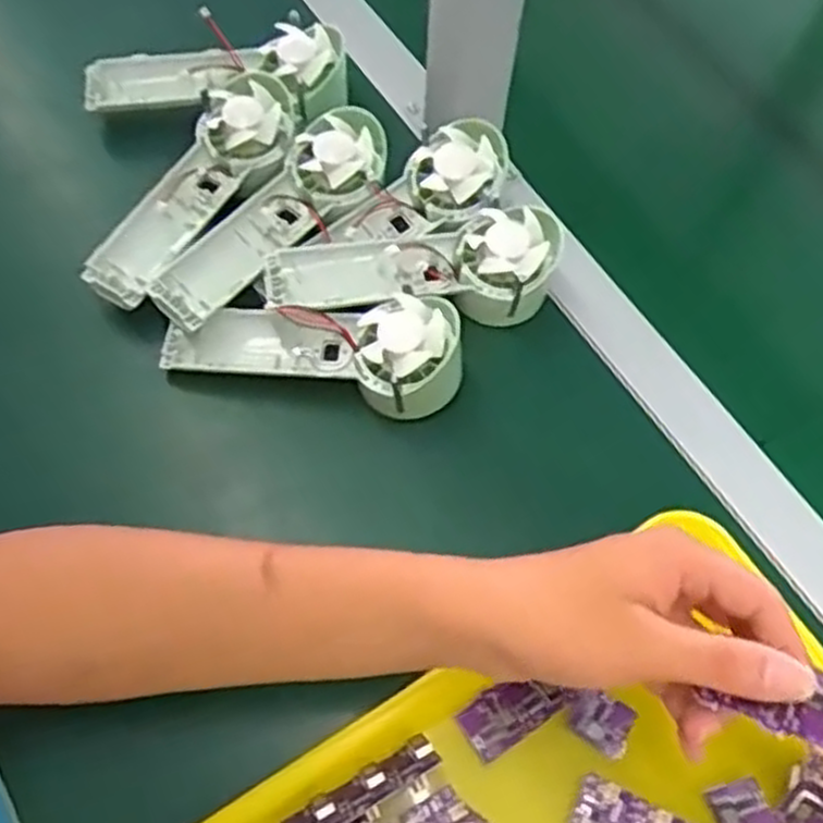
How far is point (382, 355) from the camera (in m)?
0.484
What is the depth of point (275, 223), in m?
0.510
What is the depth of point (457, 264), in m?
0.492
